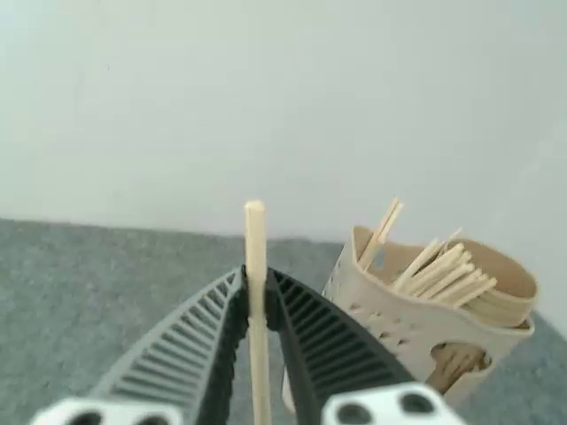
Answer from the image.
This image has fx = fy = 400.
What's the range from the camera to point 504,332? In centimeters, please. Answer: 29.7 centimetres
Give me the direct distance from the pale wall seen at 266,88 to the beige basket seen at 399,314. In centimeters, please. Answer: 29.2 centimetres
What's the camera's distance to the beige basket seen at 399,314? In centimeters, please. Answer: 29.8 centimetres
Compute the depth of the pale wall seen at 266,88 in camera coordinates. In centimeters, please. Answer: 46.0 centimetres
